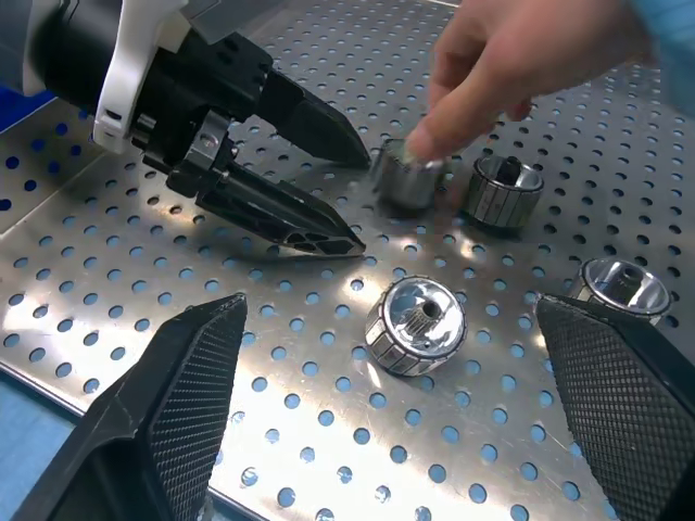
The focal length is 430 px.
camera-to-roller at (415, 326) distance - 161 millimetres
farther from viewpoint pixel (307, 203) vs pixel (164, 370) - pixel (307, 203)
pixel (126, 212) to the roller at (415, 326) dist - 162 millimetres
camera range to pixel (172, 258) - 208 millimetres
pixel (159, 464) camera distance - 61 millimetres
